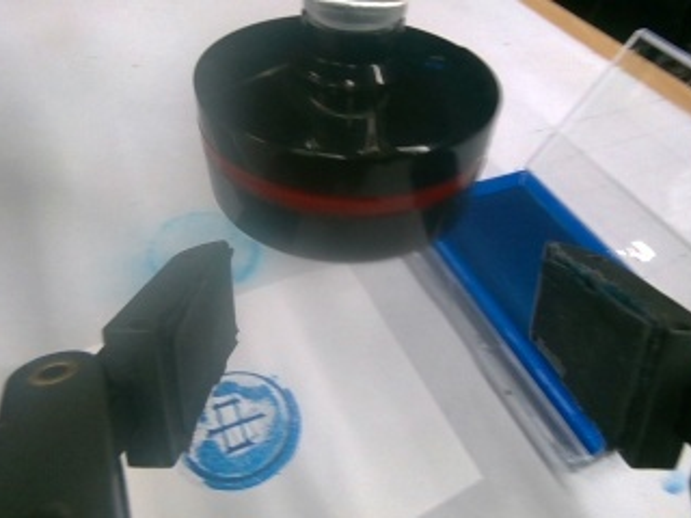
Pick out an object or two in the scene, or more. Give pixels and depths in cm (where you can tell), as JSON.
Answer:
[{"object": "fainter blue ring", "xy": [201, 223]}, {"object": "blue tray", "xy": [515, 281], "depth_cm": 20.7}, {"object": "crisp blue round imprint", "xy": [245, 428], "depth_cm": 16.4}]

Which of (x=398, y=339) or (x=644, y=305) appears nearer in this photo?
(x=644, y=305)

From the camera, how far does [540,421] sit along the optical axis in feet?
0.586

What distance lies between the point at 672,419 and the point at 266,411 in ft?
0.425

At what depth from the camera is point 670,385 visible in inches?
2.75

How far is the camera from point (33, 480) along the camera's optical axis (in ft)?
0.157

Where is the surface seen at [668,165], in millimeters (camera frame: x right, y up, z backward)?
(221, 64, -318)

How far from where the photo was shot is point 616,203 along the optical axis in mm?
281

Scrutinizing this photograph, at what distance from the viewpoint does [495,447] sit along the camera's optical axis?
0.566 feet

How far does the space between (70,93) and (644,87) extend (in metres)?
0.433

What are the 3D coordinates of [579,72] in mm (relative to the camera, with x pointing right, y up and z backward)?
(197, 157, -392)

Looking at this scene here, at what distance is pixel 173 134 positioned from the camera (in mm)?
263

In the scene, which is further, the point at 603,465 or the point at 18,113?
the point at 18,113

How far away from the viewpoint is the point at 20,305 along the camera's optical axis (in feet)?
0.601

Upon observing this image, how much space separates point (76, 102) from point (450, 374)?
0.831ft

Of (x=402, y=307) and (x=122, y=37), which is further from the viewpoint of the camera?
(x=122, y=37)

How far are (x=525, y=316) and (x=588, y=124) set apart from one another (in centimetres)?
21.3

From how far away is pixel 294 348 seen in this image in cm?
18.8
